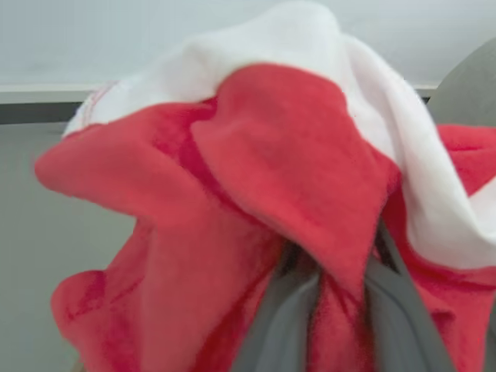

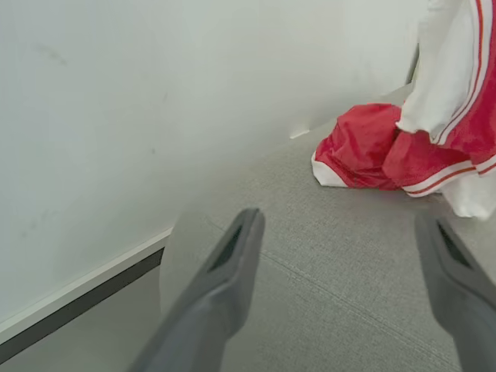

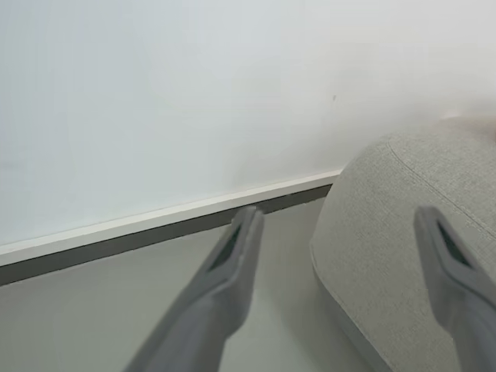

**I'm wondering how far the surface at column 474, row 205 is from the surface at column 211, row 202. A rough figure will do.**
~456 mm.

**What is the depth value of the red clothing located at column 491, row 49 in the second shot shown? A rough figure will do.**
~253 mm.

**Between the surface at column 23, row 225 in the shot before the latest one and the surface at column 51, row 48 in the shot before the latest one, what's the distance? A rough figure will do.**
~242 mm.

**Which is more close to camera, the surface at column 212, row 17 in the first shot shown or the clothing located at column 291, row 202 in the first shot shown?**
The clothing located at column 291, row 202 in the first shot shown.

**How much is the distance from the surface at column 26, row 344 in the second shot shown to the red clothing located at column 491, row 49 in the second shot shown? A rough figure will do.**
~749 mm.

